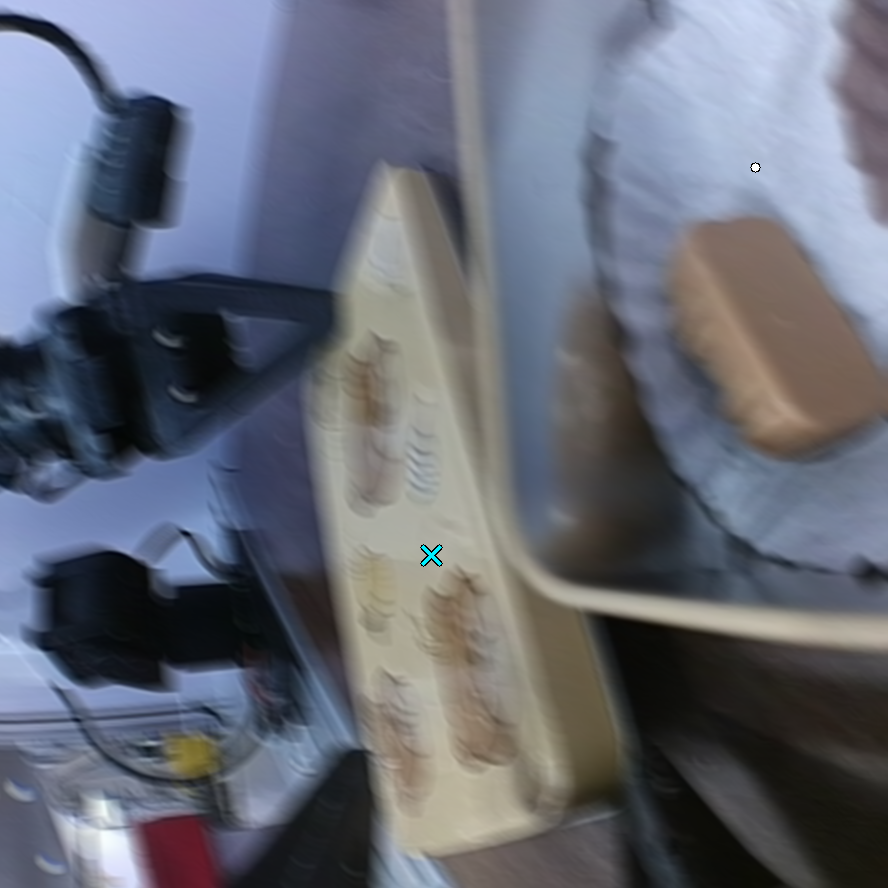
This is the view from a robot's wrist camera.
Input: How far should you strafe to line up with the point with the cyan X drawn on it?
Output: 1.4 cm to the left
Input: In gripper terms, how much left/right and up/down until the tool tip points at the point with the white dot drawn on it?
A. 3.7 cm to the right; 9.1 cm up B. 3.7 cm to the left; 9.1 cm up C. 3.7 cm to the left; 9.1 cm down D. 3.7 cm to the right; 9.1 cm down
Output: A
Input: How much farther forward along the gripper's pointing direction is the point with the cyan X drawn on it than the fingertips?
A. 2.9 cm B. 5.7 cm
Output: B
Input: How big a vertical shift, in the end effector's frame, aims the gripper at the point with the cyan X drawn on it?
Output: 0.6 cm up
